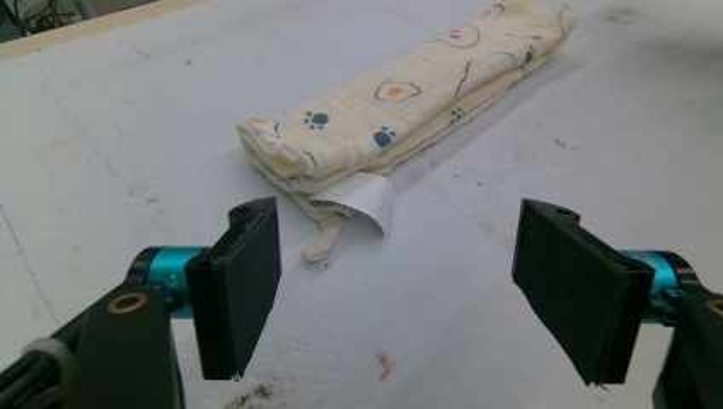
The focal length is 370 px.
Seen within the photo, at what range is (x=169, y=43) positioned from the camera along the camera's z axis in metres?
0.31

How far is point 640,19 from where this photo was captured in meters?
0.38

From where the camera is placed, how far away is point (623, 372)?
0.234 ft

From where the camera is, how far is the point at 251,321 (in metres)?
0.08

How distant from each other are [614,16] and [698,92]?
139 millimetres

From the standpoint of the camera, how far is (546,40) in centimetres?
29.1

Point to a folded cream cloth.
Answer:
(401, 94)

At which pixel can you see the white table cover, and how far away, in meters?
[128, 128], 0.242 meters

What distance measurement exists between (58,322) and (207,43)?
0.25m

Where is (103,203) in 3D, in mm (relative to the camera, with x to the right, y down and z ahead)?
(-142, -1, 202)

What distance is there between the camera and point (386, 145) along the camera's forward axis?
0.21 metres

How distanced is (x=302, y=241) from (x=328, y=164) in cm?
4.2

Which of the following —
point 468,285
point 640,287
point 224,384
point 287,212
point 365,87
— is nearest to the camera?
point 640,287

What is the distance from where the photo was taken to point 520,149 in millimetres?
244

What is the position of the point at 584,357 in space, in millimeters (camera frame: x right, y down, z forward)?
(46, 32, 76)

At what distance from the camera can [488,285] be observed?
0.18m

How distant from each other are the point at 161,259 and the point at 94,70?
28.7 centimetres

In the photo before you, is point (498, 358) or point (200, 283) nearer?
point (200, 283)

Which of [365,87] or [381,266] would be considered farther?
[365,87]
